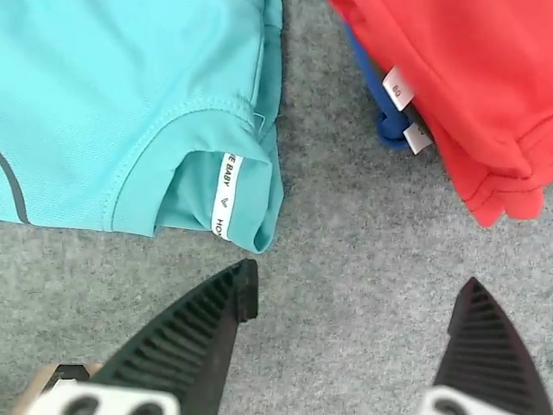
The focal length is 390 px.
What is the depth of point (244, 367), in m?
0.24
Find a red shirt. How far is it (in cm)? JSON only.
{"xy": [467, 79], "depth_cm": 15.4}
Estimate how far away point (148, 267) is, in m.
0.22
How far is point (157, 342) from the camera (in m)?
0.09
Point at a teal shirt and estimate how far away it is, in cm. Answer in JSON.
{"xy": [104, 103], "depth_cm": 19.9}
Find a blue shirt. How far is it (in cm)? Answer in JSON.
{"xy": [385, 125], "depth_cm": 20.0}
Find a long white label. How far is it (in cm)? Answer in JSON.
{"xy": [222, 196], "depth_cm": 19.7}
